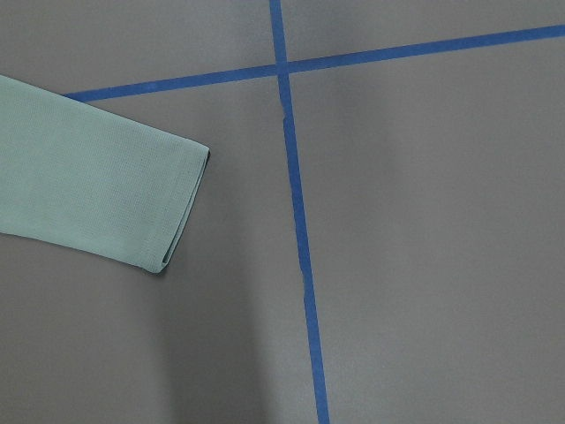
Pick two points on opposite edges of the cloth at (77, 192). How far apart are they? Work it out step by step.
Actual span: about 12.7 cm
Edge pixels: (60, 244), (105, 113)
Span in the image = sqrt((105 - 60)^2 + (244 - 113)^2) = 139 px
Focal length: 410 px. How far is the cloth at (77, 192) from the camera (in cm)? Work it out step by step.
Distance from the camera = focal length * actual span / span in the image = 410 * 12.7 / 139 = 37.5 cm
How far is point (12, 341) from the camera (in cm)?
37.4
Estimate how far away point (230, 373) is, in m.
0.365
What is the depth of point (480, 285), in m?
0.358
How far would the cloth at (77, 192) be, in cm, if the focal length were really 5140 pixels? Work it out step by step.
Distance from the camera = focal length * actual span / span in the image = 5140 * 12.7 / 139 = 469.6 cm
